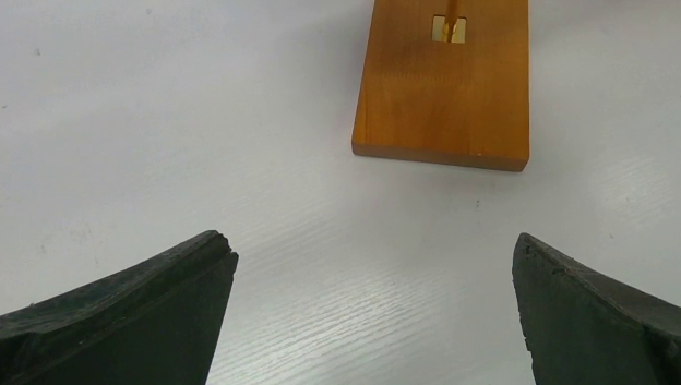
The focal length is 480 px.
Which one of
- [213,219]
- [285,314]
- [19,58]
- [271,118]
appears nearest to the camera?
[285,314]

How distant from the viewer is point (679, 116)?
1.081 feet

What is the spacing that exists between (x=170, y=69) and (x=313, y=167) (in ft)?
0.478

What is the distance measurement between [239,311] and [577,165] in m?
0.250

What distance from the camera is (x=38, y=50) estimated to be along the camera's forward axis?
1.319 feet

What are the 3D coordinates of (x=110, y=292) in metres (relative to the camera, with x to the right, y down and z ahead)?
(-0.045, 0.020, 0.099)

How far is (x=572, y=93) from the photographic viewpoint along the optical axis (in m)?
0.345

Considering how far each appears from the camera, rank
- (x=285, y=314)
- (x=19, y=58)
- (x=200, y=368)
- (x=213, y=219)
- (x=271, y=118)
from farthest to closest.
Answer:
(x=19, y=58), (x=271, y=118), (x=213, y=219), (x=285, y=314), (x=200, y=368)

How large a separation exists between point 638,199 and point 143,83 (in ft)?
1.235

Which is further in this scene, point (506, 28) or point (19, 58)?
point (19, 58)

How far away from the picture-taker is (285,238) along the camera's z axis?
32.1cm

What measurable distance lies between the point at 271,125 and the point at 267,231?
82 mm

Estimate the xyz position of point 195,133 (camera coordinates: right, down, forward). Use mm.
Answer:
(-105, -43, 359)

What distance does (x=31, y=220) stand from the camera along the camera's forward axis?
34.3 cm

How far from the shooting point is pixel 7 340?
0.070m

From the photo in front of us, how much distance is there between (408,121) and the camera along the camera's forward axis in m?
0.325

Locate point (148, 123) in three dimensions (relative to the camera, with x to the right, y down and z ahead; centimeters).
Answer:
(-14.2, -5.1, 36.6)

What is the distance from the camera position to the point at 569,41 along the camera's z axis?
1.193ft

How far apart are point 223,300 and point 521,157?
0.231m

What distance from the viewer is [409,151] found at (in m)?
0.320

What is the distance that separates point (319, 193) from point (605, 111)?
0.221 metres

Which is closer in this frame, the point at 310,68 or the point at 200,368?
the point at 200,368
